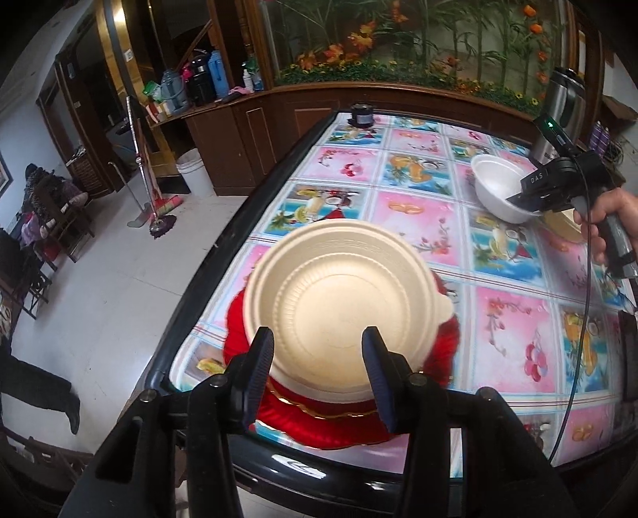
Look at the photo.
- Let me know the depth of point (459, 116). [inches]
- 38.3 inches
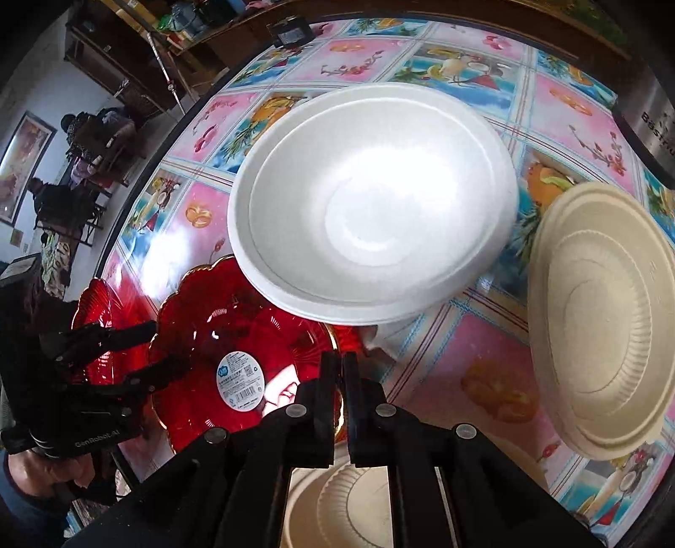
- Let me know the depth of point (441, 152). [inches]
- 5.1 inches
